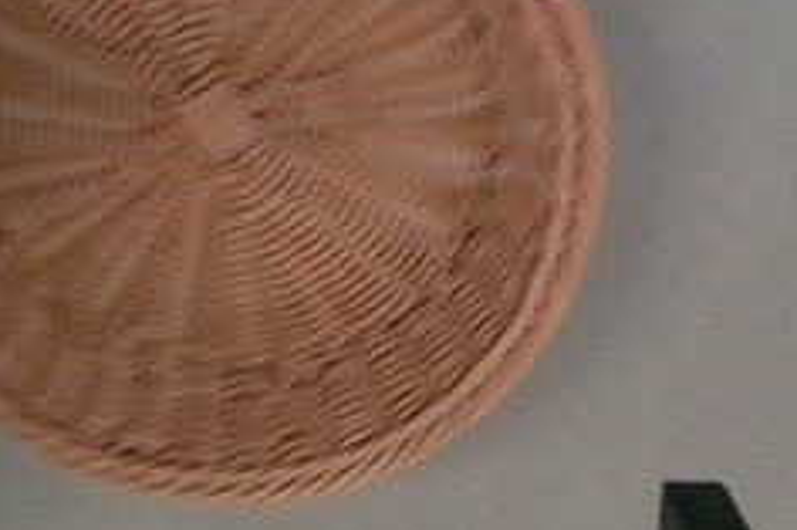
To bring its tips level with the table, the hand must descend 0.36 m.
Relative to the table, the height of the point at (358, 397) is 0.03 m.
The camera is 0.50 m above the table.
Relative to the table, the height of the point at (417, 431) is 0.05 m.
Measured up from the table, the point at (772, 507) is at 0.00 m.
